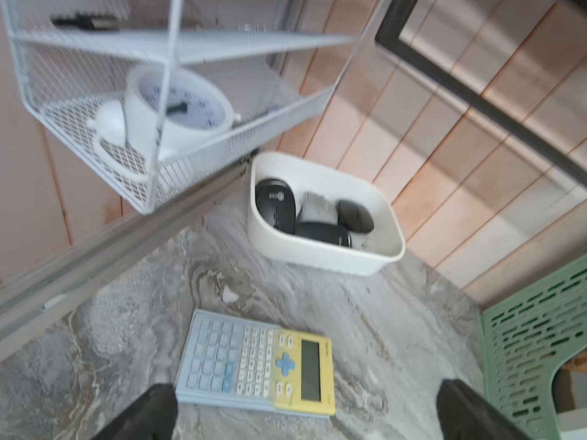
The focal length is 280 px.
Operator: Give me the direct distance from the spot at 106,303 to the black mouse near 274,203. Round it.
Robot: My estimate is 21 centimetres.
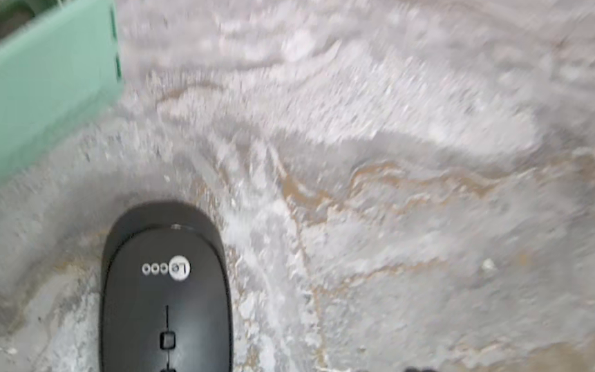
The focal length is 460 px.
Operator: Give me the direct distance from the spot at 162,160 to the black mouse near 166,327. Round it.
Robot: My estimate is 8 centimetres.
